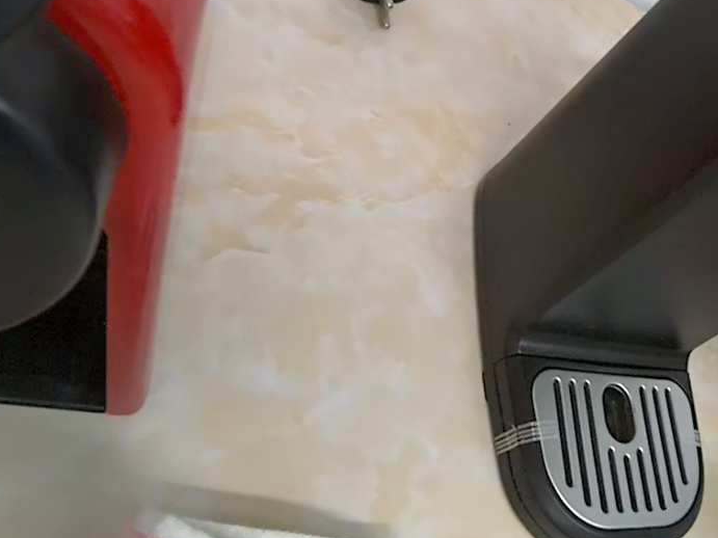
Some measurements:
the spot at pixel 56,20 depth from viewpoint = 11.7 centimeters
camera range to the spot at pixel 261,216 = 32.7 centimeters
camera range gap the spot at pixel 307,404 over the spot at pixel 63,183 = 18.0 centimeters
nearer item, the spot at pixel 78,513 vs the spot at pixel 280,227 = The spot at pixel 78,513
